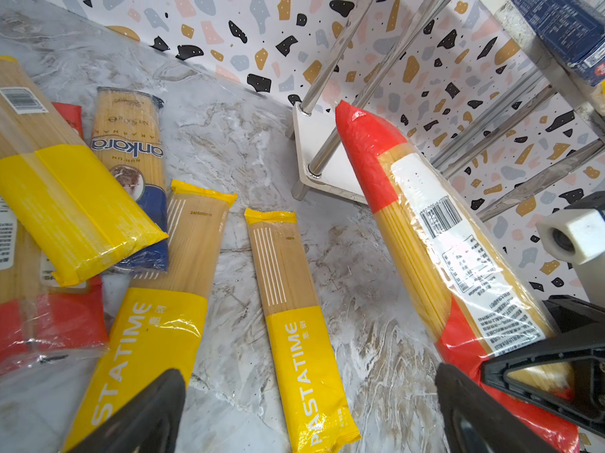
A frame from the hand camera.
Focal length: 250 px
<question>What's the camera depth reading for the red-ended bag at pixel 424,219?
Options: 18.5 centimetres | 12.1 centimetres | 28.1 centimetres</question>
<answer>18.5 centimetres</answer>
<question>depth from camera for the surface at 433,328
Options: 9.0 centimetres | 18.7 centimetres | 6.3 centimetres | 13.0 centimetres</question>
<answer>18.7 centimetres</answer>
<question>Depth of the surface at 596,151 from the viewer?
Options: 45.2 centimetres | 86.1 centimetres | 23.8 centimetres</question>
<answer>45.2 centimetres</answer>
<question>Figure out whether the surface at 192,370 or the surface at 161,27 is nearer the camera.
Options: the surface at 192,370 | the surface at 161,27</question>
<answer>the surface at 192,370</answer>
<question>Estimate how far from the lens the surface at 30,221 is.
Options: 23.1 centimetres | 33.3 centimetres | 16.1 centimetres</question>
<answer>23.1 centimetres</answer>
